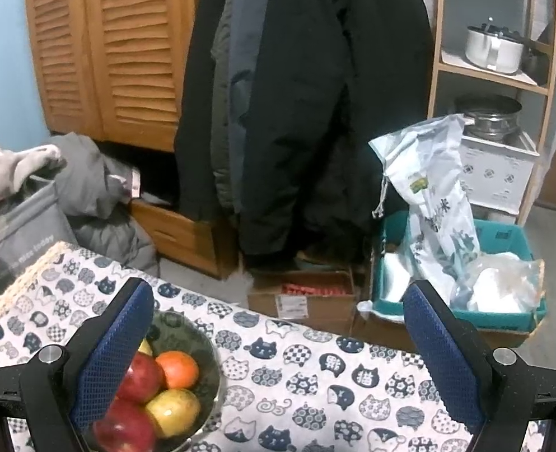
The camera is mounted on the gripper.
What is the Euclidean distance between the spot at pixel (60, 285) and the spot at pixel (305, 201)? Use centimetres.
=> Roughly 54.0 cm.
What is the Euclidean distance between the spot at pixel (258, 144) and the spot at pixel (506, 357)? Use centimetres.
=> Roughly 56.5 cm.
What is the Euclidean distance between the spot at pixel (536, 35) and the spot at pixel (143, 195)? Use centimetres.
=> Roughly 134.0 cm.
